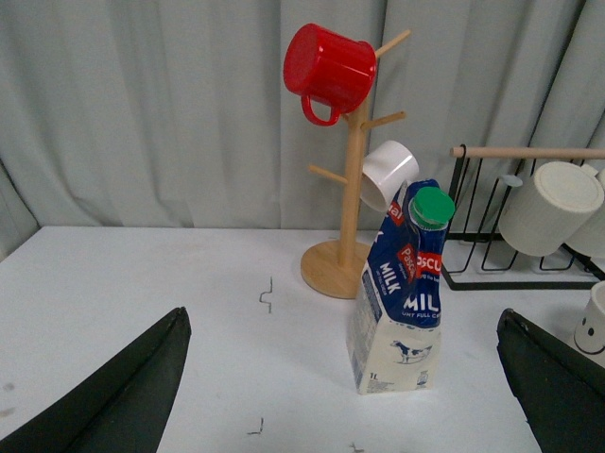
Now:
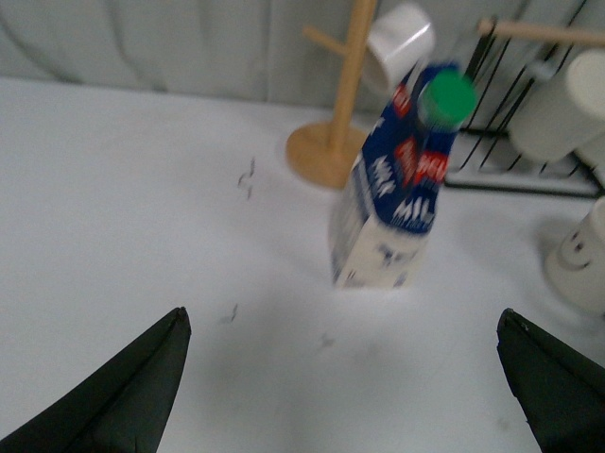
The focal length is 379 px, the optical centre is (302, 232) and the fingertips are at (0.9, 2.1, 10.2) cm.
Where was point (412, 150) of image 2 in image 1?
[411, 251]
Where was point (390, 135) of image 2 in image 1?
[392, 241]
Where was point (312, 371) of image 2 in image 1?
out of view
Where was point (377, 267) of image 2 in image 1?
[397, 365]
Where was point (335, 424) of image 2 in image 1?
out of view
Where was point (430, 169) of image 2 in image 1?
[428, 263]
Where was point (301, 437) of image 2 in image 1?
out of view
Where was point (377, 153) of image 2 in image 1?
[382, 258]
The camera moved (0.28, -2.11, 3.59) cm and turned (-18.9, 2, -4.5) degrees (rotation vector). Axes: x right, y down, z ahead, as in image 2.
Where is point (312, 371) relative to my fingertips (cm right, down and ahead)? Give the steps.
Same point in image 1: out of view, so can't triangulate
Estimated depth ≈ 31.5 cm
Right of the camera = (x - centre x) * depth / focal length = (312 - 302) * 31.5 / 379 = 0.8 cm
Down from the camera = (y - centre y) * depth / focal length = (371 - 232) * 31.5 / 379 = 11.6 cm
Offset = (right, down, depth) - fingertips = (0.8, 11.6, 31.5) - (0.9, 2.1, 10.2) = (-0.1, 9.5, 21.3) cm
Would closing now pinch that exact spot? no
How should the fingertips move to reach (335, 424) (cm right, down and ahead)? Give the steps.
Same point in image 1: out of view, so can't triangulate
Estimated depth ≈ 29.1 cm
Right of the camera ≈ 2.5 cm
Down from the camera ≈ 14.9 cm
Offset = (right, down, depth) - fingertips = (2.5, 14.9, 29.1) - (0.9, 2.1, 10.2) = (1.6, 12.8, 18.9) cm
Would closing now pinch that exact spot? no
